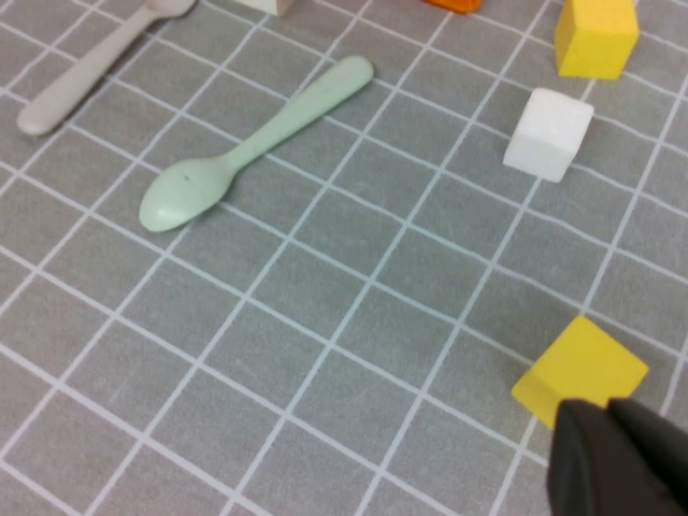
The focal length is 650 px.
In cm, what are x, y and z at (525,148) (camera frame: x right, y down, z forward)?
(9.4, -6.4, 33.7)

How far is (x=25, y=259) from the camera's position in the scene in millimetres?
322

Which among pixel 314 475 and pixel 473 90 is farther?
pixel 473 90

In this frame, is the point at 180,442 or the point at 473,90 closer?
the point at 180,442

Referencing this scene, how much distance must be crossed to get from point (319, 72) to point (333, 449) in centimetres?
21.7

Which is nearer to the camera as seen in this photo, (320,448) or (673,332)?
(320,448)

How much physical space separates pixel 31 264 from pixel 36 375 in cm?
5.8

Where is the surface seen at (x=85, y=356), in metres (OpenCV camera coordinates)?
(-0.117, 0.038, 0.301)

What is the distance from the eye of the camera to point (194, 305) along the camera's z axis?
31.2 cm

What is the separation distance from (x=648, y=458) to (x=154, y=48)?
0.368m

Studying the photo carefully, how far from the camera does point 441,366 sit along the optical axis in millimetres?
300

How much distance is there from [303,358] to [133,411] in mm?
78

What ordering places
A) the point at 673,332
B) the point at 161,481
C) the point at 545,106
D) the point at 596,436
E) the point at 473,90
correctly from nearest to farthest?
the point at 596,436, the point at 161,481, the point at 673,332, the point at 545,106, the point at 473,90

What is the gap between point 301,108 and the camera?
1.174 feet

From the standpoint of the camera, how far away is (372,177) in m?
0.348

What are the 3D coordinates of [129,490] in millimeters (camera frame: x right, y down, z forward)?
(-89, 91, 274)

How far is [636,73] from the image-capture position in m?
0.383

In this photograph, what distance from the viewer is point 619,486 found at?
0.086 metres

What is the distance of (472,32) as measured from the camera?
396mm

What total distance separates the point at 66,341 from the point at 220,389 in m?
0.076

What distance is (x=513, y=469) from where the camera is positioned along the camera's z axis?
280 mm

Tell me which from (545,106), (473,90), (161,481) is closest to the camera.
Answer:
(161,481)

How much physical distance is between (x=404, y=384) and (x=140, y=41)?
0.257 m
